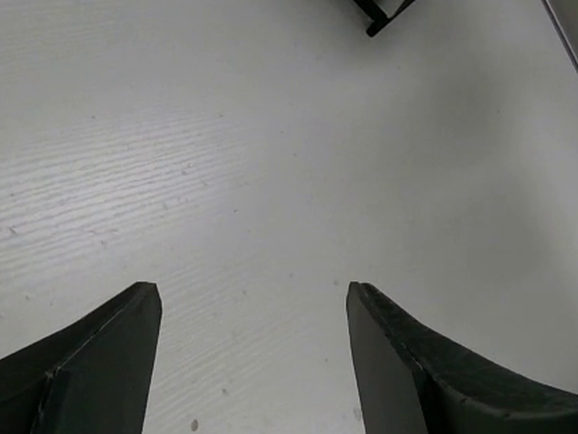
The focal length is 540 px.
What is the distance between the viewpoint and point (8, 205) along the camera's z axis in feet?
0.861

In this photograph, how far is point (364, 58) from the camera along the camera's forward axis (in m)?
0.435

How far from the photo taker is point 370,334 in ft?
0.373

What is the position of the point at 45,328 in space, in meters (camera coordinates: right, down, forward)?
(-0.118, 0.054, 0.255)

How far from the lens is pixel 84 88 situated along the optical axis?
0.991ft

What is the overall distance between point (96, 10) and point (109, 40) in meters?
0.021

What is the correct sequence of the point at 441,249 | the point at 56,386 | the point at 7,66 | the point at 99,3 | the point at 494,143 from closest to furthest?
the point at 56,386
the point at 7,66
the point at 99,3
the point at 441,249
the point at 494,143

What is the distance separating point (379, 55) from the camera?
0.446m

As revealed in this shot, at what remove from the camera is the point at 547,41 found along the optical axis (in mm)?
604

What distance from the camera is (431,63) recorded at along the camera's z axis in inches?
18.91

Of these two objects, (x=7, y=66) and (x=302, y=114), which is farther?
(x=302, y=114)

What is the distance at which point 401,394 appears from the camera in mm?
87

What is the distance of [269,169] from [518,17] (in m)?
0.393

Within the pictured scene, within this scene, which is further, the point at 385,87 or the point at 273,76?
the point at 385,87

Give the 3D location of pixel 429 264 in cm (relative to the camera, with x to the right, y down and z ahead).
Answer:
(10.5, 3.6, 40.5)

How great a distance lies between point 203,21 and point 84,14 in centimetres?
7.9

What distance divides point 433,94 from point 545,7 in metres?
0.311

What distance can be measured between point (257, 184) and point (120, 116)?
0.305 feet

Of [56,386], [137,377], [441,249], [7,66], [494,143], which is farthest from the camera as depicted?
[494,143]

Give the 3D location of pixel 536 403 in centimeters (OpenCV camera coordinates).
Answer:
(3.0, 2.2, 6.4)

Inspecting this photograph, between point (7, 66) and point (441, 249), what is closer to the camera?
point (7, 66)

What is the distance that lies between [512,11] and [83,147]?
492 millimetres

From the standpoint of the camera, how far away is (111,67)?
0.315 m
